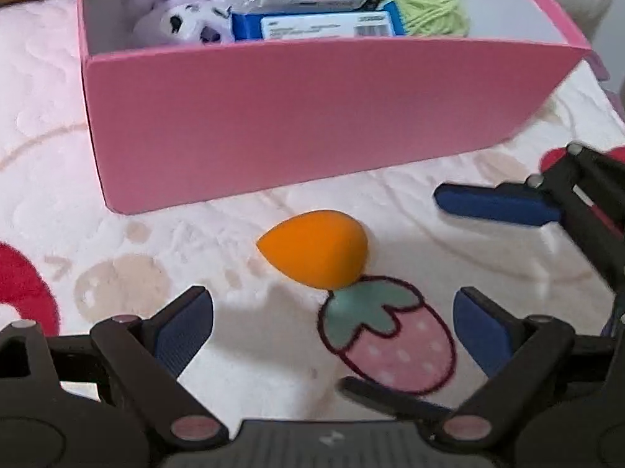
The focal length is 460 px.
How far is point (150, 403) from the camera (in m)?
0.064
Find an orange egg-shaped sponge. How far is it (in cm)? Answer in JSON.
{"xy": [322, 249], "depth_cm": 21.8}
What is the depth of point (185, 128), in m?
0.178
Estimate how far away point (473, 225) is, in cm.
28.3
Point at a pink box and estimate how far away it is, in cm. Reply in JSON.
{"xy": [184, 123], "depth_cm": 17.6}
